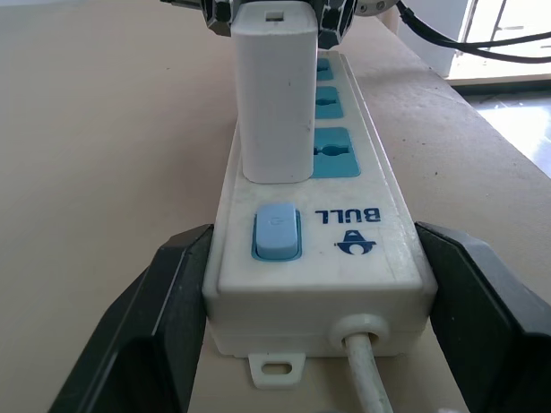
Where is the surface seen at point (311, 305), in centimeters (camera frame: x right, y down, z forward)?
(0.9, 2.4, 8.5)

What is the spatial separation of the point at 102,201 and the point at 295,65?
113mm

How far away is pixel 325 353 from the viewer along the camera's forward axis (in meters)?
0.098

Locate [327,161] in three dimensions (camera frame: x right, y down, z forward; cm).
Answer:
(1.8, -1.5, 12.0)

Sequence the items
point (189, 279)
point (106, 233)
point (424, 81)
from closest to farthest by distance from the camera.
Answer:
point (189, 279) → point (106, 233) → point (424, 81)

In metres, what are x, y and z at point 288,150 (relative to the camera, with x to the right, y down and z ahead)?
(0.004, -0.017, 0.107)

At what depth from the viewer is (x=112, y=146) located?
0.197 meters

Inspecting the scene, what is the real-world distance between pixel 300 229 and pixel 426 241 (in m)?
0.033

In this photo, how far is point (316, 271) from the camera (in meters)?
0.085

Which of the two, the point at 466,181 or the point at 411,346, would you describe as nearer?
the point at 411,346

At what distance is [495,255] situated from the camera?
2.87 inches

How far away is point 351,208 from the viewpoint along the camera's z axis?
0.334ft

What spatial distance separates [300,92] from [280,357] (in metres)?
0.073

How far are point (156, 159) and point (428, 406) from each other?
15.7 centimetres

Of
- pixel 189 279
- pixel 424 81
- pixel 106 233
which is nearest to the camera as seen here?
pixel 189 279

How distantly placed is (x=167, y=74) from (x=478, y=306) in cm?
26.9

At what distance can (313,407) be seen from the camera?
0.093m

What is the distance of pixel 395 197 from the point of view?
0.346 ft

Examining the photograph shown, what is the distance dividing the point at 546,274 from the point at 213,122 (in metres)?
0.174

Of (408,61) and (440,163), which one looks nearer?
(440,163)

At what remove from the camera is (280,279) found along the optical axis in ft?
0.274

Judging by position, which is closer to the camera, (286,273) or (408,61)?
(286,273)

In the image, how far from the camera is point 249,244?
0.093 metres
